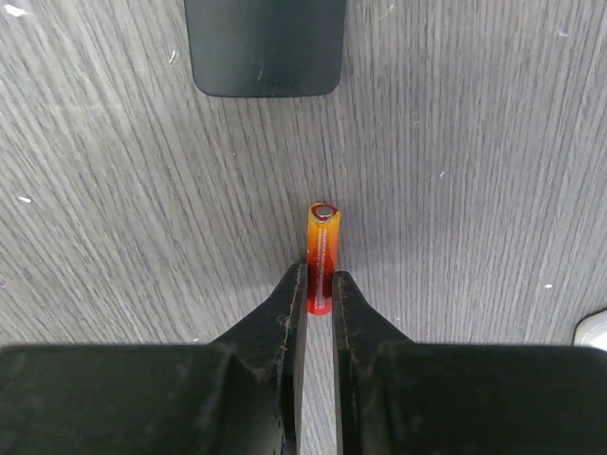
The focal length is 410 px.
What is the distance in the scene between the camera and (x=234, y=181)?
12.8 cm

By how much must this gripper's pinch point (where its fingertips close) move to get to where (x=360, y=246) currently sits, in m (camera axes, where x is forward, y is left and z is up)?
(0.002, -0.016, 0.010)

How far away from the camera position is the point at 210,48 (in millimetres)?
102

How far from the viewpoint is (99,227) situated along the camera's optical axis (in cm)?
12.9

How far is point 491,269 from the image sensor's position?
17.2 centimetres

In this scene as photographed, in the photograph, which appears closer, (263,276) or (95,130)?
(95,130)

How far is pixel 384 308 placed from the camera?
0.173 m

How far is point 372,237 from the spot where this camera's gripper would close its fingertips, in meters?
0.024

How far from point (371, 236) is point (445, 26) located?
0.236 feet

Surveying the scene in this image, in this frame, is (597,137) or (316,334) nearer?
(597,137)

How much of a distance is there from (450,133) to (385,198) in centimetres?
3.0

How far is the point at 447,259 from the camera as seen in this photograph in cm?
16.3

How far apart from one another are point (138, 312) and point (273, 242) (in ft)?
0.182

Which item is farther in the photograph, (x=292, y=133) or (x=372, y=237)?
(x=372, y=237)

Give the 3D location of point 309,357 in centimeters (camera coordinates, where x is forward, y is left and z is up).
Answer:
(18.3, -0.3, -5.8)

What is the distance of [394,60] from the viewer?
0.115 m

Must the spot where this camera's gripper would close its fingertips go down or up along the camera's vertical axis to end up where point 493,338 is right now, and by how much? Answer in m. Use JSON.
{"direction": "down", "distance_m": 0.039}

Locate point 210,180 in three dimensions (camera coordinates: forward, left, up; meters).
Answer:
(0.126, 0.028, 0.014)

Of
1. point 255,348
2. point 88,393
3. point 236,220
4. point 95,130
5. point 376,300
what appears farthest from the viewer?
point 376,300

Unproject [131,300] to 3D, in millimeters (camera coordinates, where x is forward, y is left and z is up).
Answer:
(147, 60, -25)

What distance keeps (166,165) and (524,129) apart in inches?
4.59

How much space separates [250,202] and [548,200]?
115 mm

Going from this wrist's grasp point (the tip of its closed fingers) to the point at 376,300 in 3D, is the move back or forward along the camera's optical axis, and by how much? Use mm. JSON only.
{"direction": "forward", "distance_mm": 20}

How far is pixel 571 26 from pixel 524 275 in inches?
4.09

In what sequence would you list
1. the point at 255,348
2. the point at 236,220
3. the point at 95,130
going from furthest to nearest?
the point at 236,220 → the point at 95,130 → the point at 255,348

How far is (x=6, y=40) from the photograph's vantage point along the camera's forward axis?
0.098 metres

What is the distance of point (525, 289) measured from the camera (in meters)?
0.183
